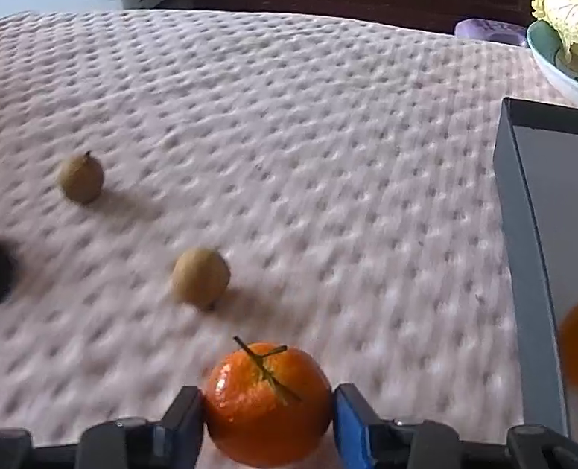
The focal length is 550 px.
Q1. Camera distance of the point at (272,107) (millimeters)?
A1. 351

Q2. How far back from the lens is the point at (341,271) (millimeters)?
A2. 240

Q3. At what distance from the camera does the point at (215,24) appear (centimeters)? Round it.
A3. 47

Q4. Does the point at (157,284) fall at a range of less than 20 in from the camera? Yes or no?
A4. yes

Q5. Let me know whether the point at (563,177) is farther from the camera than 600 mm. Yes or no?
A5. no

